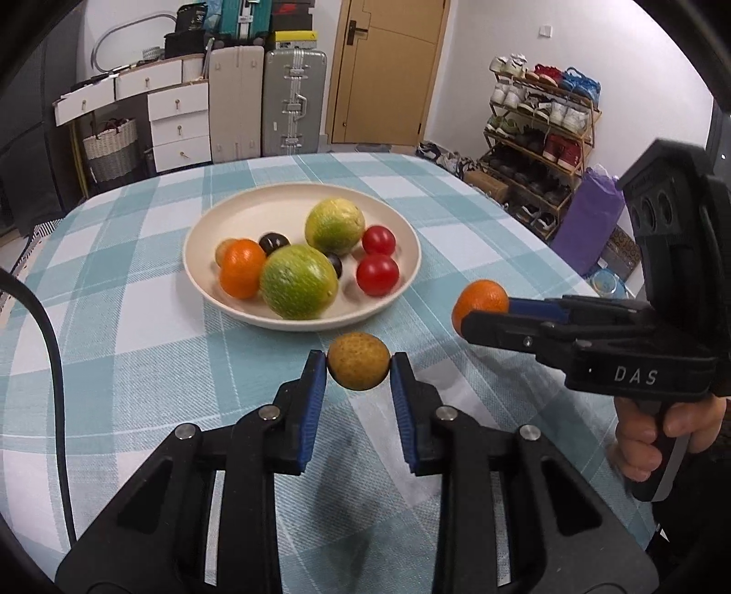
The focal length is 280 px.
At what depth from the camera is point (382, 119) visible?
2.078 meters

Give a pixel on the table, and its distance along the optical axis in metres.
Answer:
(479, 219), 0.357 metres

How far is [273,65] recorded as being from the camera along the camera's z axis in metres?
1.099

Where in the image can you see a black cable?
(46, 328)

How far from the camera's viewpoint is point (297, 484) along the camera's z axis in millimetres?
114

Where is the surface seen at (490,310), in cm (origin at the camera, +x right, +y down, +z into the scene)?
(7.7, 1.4, 15.0)

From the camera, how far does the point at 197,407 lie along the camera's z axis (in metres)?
0.134

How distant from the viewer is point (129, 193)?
1.014ft

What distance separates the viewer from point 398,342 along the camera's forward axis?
19.1 centimetres

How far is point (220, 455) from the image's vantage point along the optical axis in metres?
0.063

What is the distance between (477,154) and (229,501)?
2.315 metres

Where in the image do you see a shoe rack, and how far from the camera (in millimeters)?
(538,137), 1215 millimeters

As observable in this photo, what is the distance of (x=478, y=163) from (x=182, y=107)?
5.995ft

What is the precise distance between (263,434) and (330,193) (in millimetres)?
272

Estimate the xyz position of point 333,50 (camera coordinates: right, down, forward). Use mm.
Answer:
(-179, -1719, 1503)

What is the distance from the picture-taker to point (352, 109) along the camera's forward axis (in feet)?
6.320

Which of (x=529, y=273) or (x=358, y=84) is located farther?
(x=358, y=84)

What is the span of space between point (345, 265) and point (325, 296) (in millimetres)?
80

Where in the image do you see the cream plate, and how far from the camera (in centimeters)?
[201, 237], 21.7 centimeters

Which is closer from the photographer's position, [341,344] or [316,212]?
[341,344]

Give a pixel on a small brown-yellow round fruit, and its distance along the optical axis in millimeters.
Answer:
(359, 367), 115 millimeters

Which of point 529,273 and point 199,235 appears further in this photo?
point 529,273
